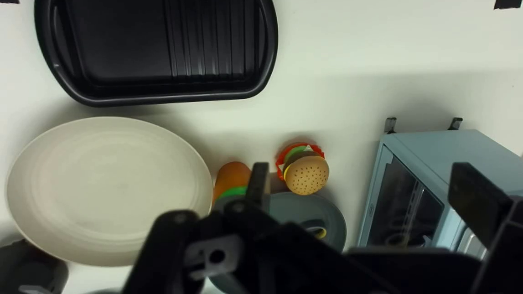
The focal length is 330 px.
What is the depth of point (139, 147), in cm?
45.7
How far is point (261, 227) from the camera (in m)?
0.10
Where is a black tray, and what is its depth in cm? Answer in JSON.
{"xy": [158, 35], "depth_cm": 40.1}
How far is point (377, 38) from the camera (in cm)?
47.8
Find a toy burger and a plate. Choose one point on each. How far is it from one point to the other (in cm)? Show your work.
Toy burger: at (301, 162), depth ~ 48.4 cm
Plate: at (108, 171), depth ~ 46.2 cm
Gap across the image ~ 26.7 cm
Depth gap = 48.4 - 46.2 = 2.2 cm
Total distance = sqrt(gap across the image**2 + depth gap**2) = sqrt(26.7**2 + 2.2**2) = 26.8 cm
